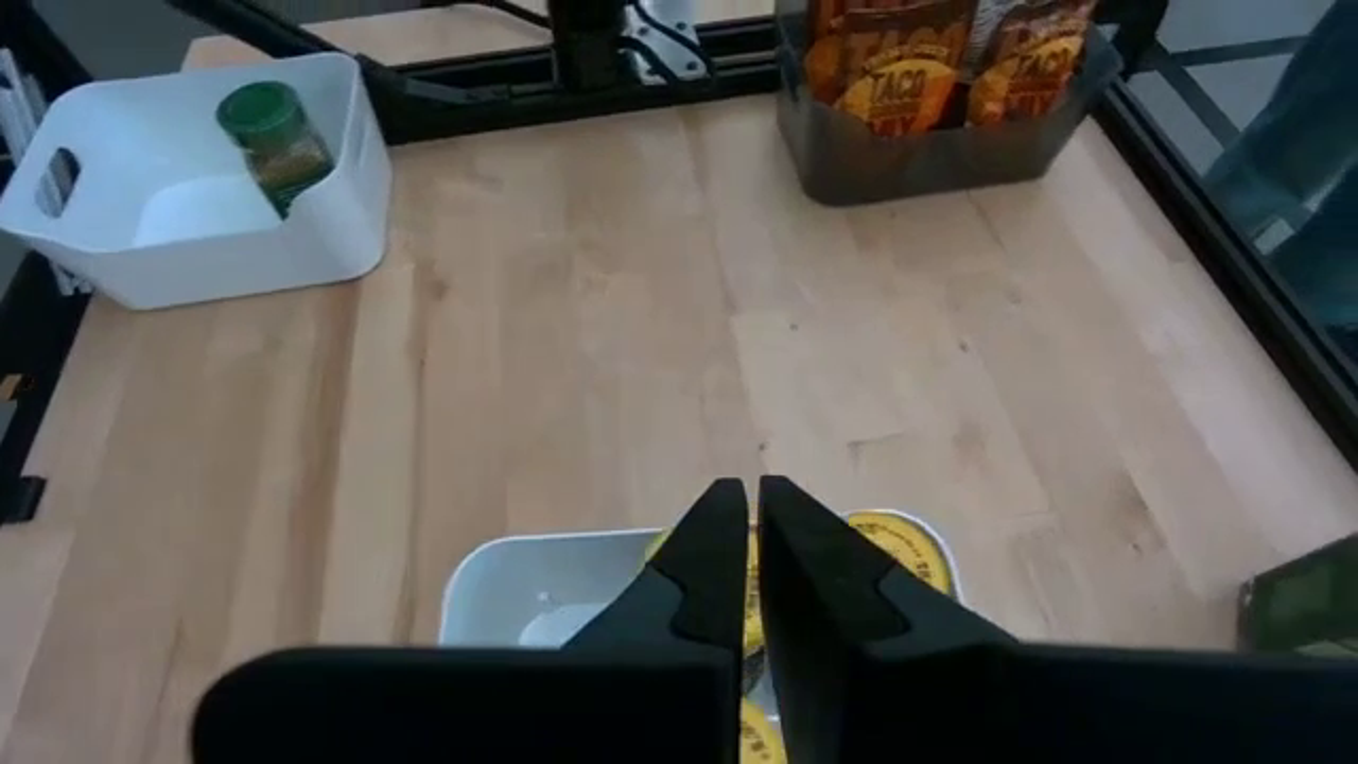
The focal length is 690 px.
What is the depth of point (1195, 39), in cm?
189.9
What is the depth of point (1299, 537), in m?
0.338
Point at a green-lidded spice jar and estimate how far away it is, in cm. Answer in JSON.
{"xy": [262, 115], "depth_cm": 37.8}
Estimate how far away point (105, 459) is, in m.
0.394
